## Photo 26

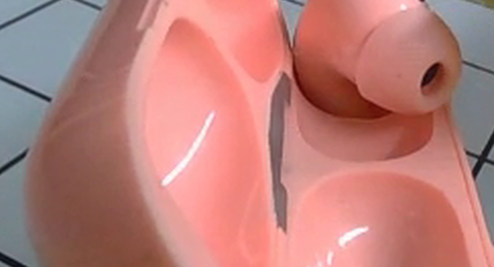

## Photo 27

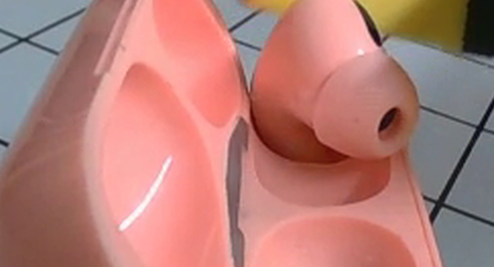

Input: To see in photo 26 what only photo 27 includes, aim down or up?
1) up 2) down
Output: 1) up
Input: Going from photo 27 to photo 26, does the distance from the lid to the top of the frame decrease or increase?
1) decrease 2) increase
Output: 1) decrease
